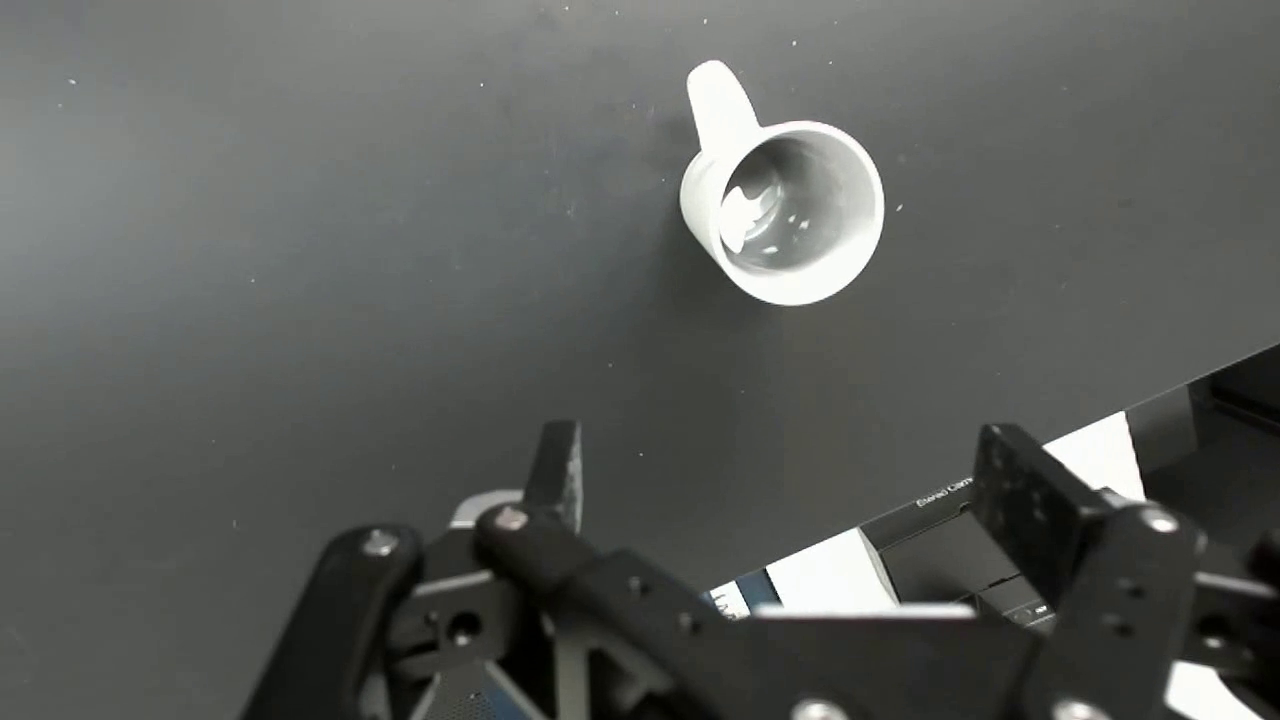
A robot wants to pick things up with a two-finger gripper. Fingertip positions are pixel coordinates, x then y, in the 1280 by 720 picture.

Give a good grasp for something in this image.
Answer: [[733, 206], [893, 176]]

